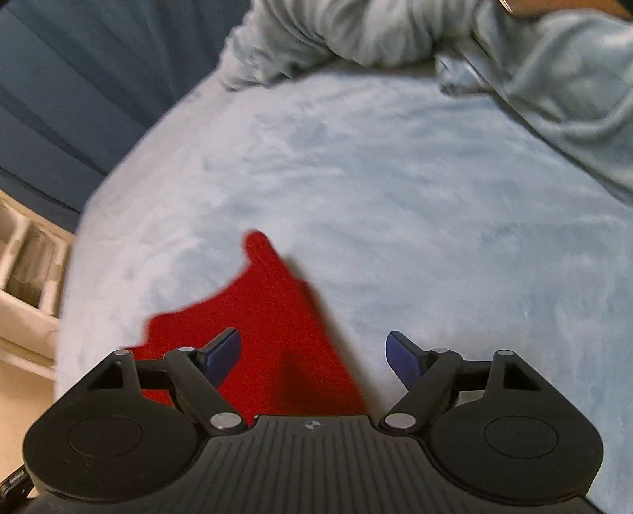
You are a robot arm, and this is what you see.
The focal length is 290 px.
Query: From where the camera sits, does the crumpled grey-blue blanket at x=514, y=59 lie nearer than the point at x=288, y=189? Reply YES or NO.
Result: YES
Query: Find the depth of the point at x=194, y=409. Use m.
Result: I'd say 0.062 meters.
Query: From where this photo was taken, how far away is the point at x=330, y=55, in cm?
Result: 44.7 centimeters from the camera.
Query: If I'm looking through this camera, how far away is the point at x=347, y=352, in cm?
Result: Approximately 21.9 centimeters.
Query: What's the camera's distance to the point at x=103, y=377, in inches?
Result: Close to 2.8 inches.
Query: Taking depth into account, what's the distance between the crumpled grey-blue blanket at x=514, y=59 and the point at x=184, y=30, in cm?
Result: Close to 103.8 centimeters.
